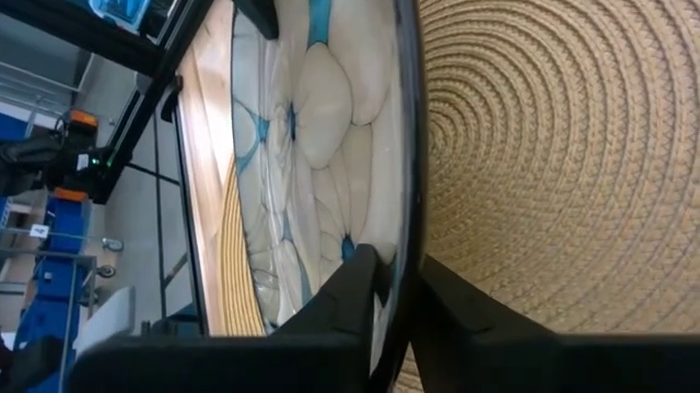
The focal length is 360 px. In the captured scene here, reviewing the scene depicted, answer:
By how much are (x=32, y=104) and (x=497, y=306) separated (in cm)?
395.2

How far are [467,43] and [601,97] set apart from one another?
62mm

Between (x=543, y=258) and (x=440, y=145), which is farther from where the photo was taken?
(x=440, y=145)

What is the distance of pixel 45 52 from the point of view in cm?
293.3

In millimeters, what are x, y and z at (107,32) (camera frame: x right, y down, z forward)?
(-312, -213, 447)

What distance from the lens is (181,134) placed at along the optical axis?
1.329 ft

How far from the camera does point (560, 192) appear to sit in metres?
0.124

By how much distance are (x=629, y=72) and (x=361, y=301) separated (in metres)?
0.120

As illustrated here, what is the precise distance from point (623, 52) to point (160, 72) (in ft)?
1.702

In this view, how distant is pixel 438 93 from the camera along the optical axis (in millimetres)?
168

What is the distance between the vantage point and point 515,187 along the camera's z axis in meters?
0.133

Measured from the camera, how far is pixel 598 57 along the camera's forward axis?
0.123m

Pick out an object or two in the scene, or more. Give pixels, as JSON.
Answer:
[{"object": "bowl", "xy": [324, 109]}]

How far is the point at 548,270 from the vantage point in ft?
0.396

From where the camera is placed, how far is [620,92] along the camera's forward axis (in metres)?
0.118

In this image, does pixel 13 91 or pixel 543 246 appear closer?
pixel 543 246

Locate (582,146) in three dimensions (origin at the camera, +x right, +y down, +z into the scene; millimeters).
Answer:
(80, -18, 122)
